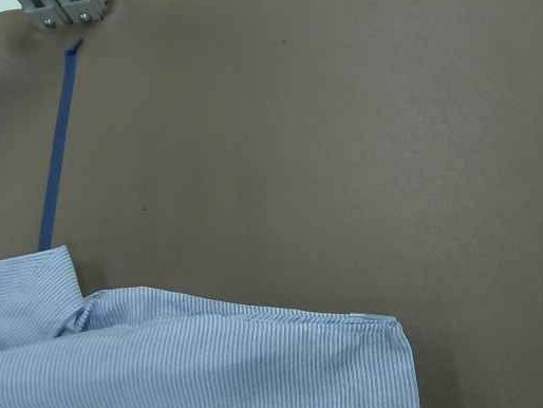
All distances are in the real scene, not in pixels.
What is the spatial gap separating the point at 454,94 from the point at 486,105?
2.4cm

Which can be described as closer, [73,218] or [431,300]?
[431,300]

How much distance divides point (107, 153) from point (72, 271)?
0.094m

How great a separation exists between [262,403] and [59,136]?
0.857 feet

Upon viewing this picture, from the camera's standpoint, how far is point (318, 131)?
361 millimetres

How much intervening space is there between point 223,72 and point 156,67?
2.29 inches

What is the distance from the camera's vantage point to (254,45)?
0.404m

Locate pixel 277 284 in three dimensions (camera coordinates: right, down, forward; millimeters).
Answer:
(4, 53, 320)

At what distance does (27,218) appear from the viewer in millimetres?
374

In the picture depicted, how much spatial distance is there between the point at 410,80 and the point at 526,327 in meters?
0.191

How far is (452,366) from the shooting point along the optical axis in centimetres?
28.1

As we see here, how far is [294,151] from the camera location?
1.172 ft

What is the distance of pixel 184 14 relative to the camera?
43.1 centimetres

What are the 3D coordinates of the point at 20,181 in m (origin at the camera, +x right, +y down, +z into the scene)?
(-0.194, -0.018, 0.388)

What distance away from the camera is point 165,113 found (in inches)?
15.37

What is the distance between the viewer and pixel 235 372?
298 millimetres

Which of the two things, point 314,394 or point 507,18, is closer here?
point 314,394

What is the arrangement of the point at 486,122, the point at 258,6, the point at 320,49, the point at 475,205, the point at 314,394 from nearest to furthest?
1. the point at 314,394
2. the point at 475,205
3. the point at 486,122
4. the point at 320,49
5. the point at 258,6

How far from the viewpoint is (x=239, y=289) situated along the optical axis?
32.3 cm

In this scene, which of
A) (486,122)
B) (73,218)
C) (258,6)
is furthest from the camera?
(258,6)

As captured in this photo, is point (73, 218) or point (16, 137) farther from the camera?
point (16, 137)

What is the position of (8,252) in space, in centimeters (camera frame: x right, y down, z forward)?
(-19.1, 3.5, 36.5)
